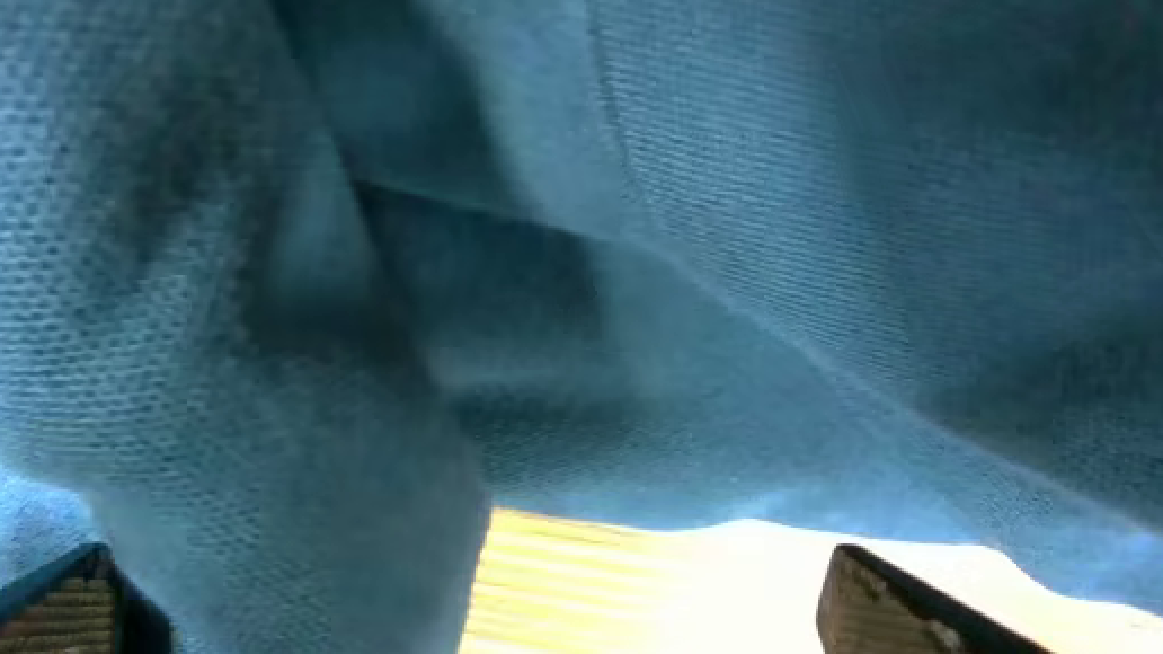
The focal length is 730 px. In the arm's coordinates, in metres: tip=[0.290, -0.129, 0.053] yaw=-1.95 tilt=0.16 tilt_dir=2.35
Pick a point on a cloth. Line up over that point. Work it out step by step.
Cloth: pixel (463, 283)
Where the gripper would land: (491, 350)
Error right in the picture: about -0.005 m
Error up in the picture: about 0.012 m
Picture right, in the arm's axes = (cos(yaw), sin(yaw)) = (cos(-1.95), sin(-1.95)) = (-0.370, -0.929)
Picture up, in the arm's axes = (-sin(yaw), cos(yaw)) = (0.929, -0.370)
Move = error right * picture right + error up * picture up = -0.005 * (-0.370, -0.929) + 0.012 * (0.929, -0.370) = (0.013, 0.000) m
New position = tip + move = (0.290, -0.129) + (0.013, 0.000) = (0.303, -0.129) m
Length of the move = sqrt(0.013^2 + 0.000^2) = 0.013 m
Lined up to begin with (within 0.02 m)? 0.013 < 0.02, so yes
